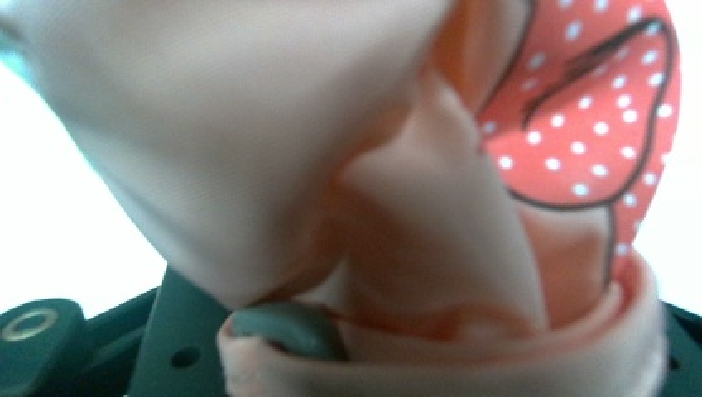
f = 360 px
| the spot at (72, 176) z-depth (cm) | 31 |
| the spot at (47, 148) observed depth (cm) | 31 |
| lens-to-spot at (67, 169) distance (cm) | 31 |
